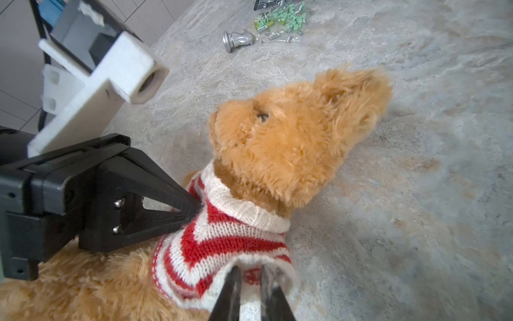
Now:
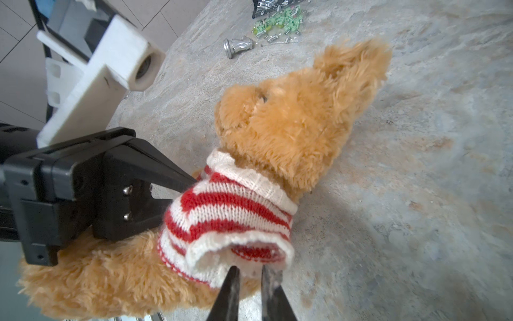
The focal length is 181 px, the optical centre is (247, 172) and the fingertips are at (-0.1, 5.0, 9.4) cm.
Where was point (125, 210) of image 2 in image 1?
[115, 222]
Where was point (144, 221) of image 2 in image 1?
[134, 234]
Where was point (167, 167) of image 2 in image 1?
[163, 180]
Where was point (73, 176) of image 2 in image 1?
[65, 191]
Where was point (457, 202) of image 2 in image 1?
[437, 223]
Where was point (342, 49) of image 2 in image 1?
[344, 74]
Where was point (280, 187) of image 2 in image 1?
[275, 211]
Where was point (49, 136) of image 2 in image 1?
[41, 145]
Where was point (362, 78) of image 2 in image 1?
[361, 111]
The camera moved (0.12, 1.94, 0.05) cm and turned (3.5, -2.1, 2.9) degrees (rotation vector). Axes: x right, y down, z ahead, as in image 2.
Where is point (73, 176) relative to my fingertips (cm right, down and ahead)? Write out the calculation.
Same point in image 1: (65, 191)
Lens distortion: small
Without the rotation = (65, 191) rotated by (-3.5, 2.1, -2.9) degrees = (78, 210)
Shift in y = 210 - 176 = 34 px
Pixels from centre = 210 - 172 = 38 px
Depth = (focal length * move down - pixels from centre * move ahead) / shift = (181 * 1.94 - 38 * 0.05) / 34 = (351.14 - 1.9) / 34 = 349.24 / 34 = 10.3 cm
Right of the camera = (x - centre x) * depth / focal length = (73 - 247) * 10.3 / 181 = -9.9 cm
Down from the camera = (y - centre y) * depth / focal length = (176 - 172) * 10.3 / 181 = 0.2 cm
Offset = (right, down, depth) - fingertips = (-9.9, 0.2, 10.3) - (-0.1, 5.0, 9.4) = (-9.8, -4.8, 0.9) cm
Between the fingers? no
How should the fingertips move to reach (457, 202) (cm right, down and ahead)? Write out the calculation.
Same point in image 1: (437, 223)
Lens distortion: small
Without the rotation = (437, 223) rotated by (-3.5, 2.1, -2.9) degrees = (458, 227)
Shift in y = 227 - 202 = 25 px
Pixels from centre = 227 - 172 = 55 px
Depth = (focal length * move down - pixels from centre * move ahead) / shift = (181 * 1.94 - 55 * 0.05) / 25 = (351.14 - 2.75) / 25 = 348.39 / 25 = 13.9 cm
Right of the camera ~ 16.3 cm
Down from the camera ~ 2.1 cm
Offset = (right, down, depth) - fingertips = (16.3, 2.1, 13.9) - (-0.1, 5.0, 9.4) = (16.4, -2.9, 4.5) cm
Between the fingers? no
